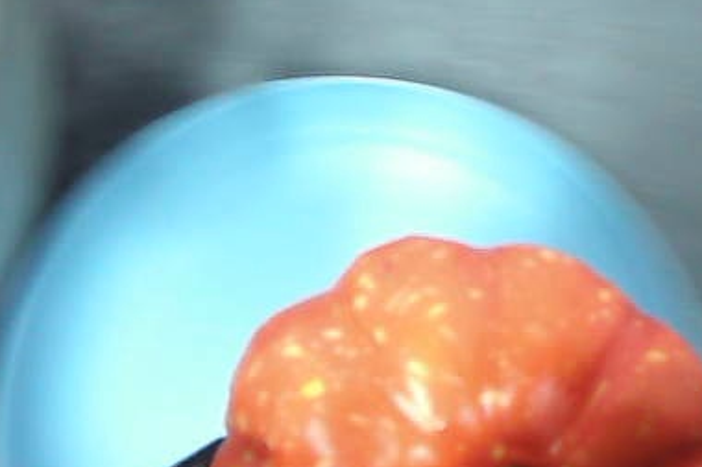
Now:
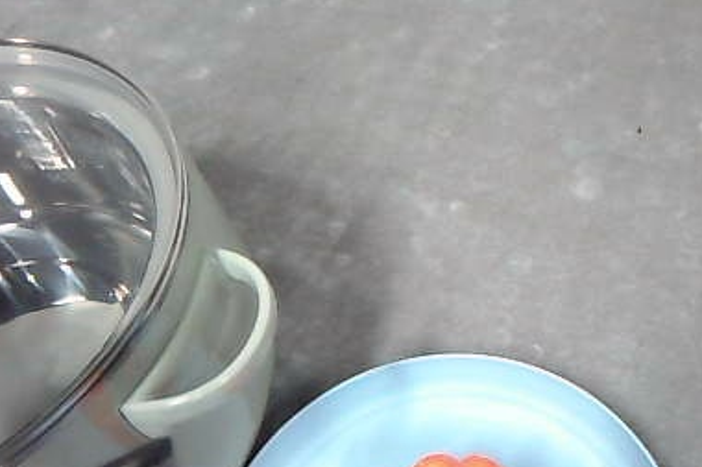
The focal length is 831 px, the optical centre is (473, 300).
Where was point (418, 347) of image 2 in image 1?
[290, 59]
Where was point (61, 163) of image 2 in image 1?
out of view
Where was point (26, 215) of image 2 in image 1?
out of view
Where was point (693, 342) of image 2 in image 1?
[692, 59]
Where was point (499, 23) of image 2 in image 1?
out of view
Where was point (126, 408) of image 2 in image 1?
out of view
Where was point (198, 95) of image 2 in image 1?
out of view
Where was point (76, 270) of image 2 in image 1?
out of view
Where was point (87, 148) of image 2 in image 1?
out of view
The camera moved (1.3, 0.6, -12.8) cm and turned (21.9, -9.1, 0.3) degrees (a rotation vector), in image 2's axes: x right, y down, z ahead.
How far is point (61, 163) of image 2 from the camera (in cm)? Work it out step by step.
Same point in image 1: out of view, so can't triangulate
Depth by eye: about 38.5 cm
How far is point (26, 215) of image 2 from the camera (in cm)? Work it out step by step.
Same point in image 1: out of view, so can't triangulate
Depth by eye: about 40.4 cm
